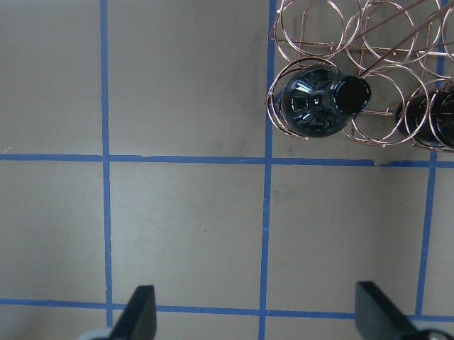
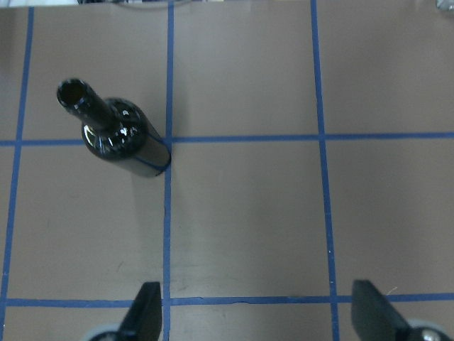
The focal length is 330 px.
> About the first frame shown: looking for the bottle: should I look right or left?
Right
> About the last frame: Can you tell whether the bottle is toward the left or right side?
Left
